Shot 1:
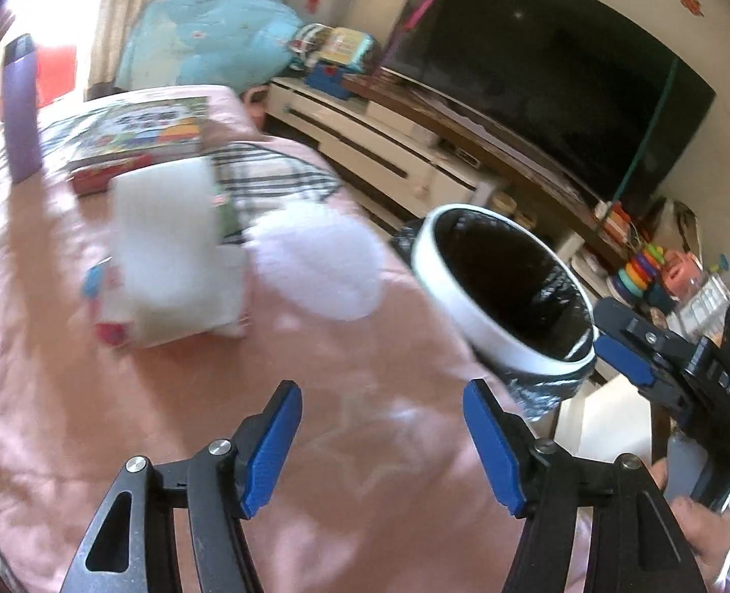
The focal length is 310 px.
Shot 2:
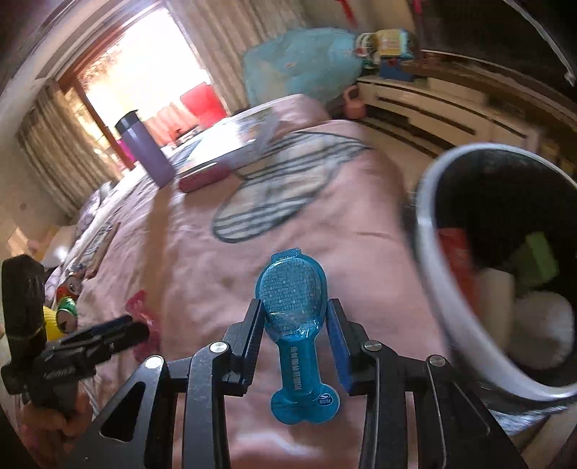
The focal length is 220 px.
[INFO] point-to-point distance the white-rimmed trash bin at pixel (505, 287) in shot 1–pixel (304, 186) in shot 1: 22 cm.
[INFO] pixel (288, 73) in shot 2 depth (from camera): 112 cm.
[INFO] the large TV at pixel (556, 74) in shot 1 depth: 69 cm.
